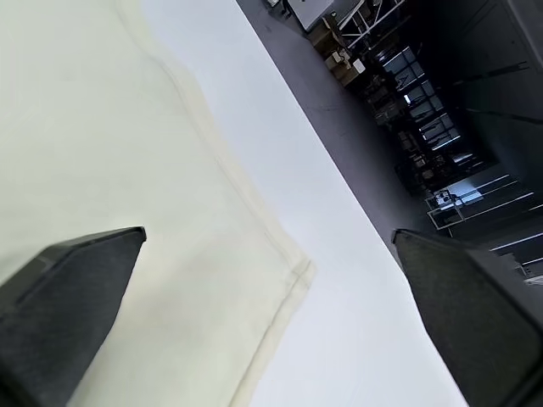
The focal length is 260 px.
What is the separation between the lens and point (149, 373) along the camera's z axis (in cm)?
8.9

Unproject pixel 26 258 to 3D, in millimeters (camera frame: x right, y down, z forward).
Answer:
(-75, 12, 79)

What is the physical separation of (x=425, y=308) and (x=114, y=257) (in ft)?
0.31

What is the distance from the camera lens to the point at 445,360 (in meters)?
0.07

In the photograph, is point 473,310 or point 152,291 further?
point 152,291

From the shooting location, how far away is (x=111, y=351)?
84 mm

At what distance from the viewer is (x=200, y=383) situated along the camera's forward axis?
100mm

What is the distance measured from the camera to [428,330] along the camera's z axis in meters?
0.08

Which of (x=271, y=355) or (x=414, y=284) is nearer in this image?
(x=414, y=284)

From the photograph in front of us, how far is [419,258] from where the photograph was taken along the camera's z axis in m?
0.08

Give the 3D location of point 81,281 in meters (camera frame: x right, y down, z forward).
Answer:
(-0.046, 0.015, 0.062)

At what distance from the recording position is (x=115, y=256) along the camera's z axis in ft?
0.25

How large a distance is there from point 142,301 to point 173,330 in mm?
16

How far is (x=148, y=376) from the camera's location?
0.289ft

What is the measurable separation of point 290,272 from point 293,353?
0.159 ft

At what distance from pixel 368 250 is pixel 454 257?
8.94 inches

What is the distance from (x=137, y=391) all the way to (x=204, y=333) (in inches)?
1.23

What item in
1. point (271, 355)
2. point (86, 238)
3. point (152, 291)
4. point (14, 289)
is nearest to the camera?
point (14, 289)

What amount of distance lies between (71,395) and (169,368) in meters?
0.04

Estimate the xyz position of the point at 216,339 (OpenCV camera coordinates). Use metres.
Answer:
(-0.024, 0.053, 0.113)

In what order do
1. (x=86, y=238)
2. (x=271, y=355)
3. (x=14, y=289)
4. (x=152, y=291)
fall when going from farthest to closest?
1. (x=271, y=355)
2. (x=152, y=291)
3. (x=86, y=238)
4. (x=14, y=289)

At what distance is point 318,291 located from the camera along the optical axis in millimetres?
185
